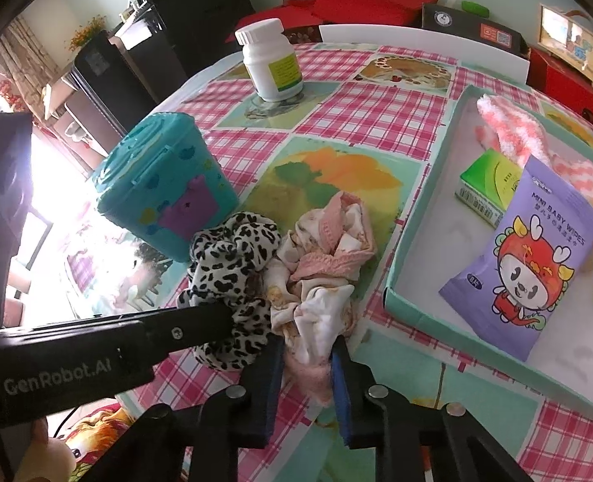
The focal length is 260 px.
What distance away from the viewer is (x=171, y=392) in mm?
123

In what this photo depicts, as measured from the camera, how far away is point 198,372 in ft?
0.422

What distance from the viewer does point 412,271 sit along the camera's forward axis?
0.127 metres

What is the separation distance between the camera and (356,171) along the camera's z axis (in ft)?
0.586

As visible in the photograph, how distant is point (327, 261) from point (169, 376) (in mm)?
120

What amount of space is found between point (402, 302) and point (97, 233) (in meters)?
0.329

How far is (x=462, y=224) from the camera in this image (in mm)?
132

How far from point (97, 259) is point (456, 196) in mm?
335

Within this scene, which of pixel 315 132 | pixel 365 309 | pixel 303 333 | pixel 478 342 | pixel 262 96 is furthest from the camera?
pixel 262 96

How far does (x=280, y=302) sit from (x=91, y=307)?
207 millimetres

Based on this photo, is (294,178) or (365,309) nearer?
(365,309)

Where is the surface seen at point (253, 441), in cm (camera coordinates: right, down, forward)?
(-1.3, 5.7, 5.7)

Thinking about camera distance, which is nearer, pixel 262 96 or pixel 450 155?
pixel 450 155

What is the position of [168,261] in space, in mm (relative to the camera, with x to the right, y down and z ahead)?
(-102, 14, 188)

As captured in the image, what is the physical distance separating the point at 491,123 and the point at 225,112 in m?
0.294

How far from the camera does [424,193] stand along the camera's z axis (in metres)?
0.124

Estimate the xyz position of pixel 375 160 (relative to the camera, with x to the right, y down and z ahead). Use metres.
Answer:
(0.058, -0.062, 0.181)

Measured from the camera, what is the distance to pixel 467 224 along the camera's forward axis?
13.1cm

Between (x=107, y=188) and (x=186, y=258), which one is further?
(x=186, y=258)

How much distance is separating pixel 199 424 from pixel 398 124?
0.796ft

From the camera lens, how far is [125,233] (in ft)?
0.750

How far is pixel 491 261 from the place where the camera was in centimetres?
9.3

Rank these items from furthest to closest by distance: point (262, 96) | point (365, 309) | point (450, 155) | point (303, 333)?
point (262, 96) → point (450, 155) → point (365, 309) → point (303, 333)
